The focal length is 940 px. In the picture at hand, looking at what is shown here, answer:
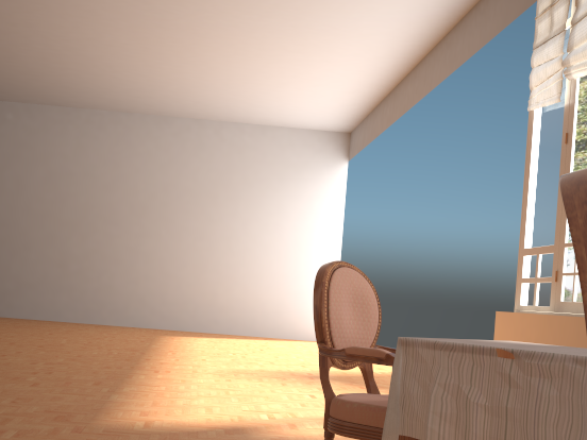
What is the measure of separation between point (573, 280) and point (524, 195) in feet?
4.33

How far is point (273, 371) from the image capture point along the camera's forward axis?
9738 mm

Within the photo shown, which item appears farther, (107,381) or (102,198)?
(102,198)

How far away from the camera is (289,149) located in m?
18.0

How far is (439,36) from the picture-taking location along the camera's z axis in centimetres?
1137

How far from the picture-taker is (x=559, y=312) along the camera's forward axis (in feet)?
22.0

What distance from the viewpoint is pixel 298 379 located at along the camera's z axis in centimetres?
895

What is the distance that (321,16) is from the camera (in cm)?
1091

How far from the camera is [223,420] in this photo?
566 centimetres

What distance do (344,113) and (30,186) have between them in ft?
19.6

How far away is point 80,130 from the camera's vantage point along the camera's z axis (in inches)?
692

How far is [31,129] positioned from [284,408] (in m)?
12.3

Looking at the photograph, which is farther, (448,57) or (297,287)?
(297,287)

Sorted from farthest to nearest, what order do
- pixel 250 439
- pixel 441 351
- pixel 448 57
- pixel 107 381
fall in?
1. pixel 448 57
2. pixel 107 381
3. pixel 250 439
4. pixel 441 351

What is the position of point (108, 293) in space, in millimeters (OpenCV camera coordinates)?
(-3438, 1376, 17407)

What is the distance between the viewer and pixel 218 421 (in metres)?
5.59

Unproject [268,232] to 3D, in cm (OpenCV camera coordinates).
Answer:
(-48, 23, 1780)

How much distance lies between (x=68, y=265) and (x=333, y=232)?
16.4 feet

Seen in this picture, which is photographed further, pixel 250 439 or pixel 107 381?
pixel 107 381

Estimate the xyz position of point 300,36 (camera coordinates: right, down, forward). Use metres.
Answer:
(0.08, -2.26, 11.79)

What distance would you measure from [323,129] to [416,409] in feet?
49.9

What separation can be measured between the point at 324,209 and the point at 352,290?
14.4 meters

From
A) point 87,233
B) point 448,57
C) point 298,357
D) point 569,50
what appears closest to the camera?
point 569,50
